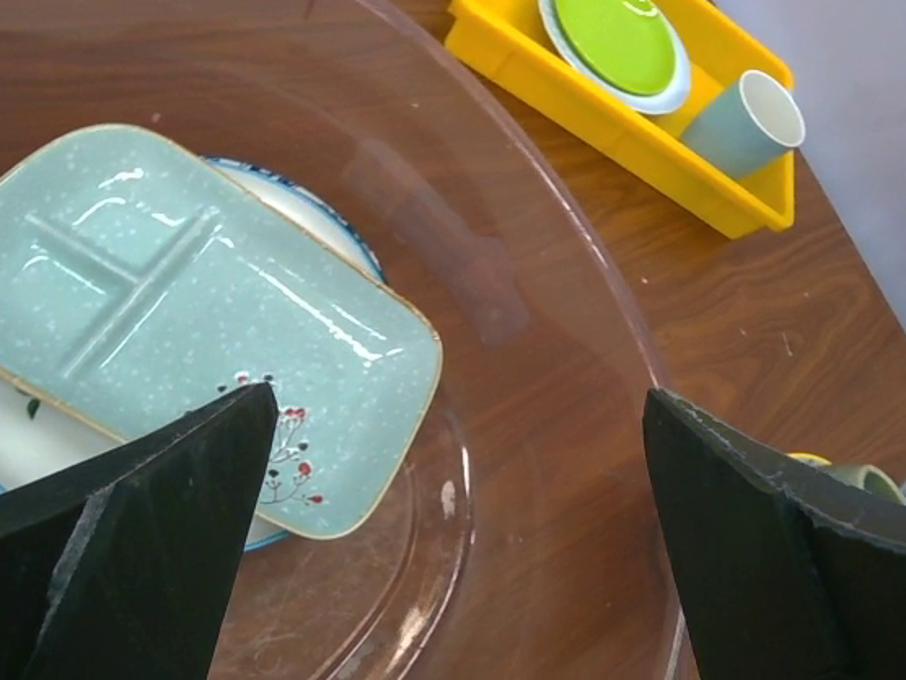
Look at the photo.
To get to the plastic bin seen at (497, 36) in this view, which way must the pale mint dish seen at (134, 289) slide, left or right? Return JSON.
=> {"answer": "right"}
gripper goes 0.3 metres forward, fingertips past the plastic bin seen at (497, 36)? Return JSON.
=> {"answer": false}
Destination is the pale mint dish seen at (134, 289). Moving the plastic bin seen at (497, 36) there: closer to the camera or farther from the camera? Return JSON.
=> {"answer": "closer"}
